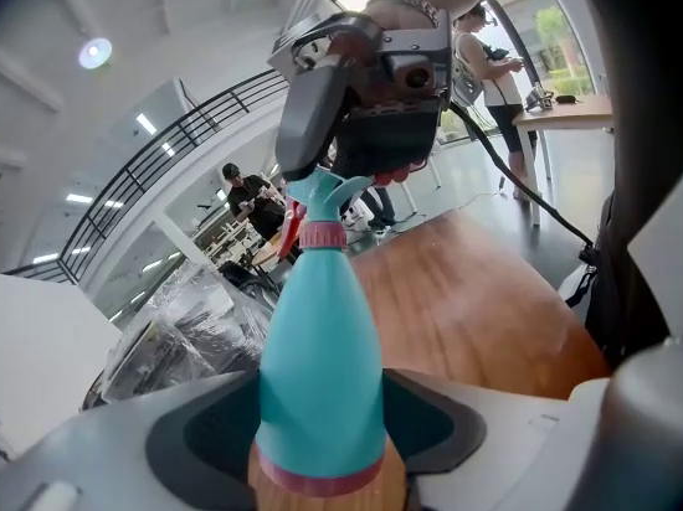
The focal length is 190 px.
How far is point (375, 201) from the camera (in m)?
1.95
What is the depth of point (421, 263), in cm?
38.3
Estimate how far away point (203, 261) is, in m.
3.13
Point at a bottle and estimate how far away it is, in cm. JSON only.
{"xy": [319, 438], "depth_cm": 6.4}
